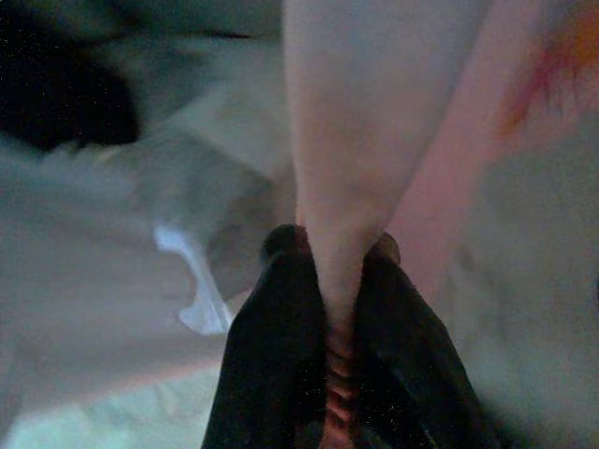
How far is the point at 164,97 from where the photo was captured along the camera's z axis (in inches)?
35.57

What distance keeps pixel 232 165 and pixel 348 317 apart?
791mm

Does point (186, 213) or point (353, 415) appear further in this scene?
point (186, 213)

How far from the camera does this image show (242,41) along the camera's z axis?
0.812 metres

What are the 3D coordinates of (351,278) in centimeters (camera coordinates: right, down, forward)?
(0.9, 1.0, 6.6)

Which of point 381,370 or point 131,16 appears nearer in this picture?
point 381,370

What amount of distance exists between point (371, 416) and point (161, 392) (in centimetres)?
78.0

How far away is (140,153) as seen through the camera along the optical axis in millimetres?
892

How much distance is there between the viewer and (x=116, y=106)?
2.638 feet

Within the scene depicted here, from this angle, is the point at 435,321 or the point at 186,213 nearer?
the point at 435,321

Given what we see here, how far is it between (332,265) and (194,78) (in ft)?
3.052

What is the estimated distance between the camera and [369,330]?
0.060 m

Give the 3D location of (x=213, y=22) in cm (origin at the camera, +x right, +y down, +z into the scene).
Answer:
(-17.4, -40.2, 76.1)

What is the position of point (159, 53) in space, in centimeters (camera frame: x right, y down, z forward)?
(-34.8, -41.8, 93.6)

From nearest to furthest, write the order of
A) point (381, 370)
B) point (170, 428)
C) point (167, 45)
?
point (381, 370), point (170, 428), point (167, 45)

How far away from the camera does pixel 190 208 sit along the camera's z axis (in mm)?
836

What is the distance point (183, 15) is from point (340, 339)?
2.814ft

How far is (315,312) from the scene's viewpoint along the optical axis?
63mm

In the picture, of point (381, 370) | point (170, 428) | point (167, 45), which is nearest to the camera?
point (381, 370)

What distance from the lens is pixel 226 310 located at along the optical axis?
74.1 cm

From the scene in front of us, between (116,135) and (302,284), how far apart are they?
817 mm

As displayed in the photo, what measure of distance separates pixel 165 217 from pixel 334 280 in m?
0.798

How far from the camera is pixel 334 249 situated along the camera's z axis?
68 mm
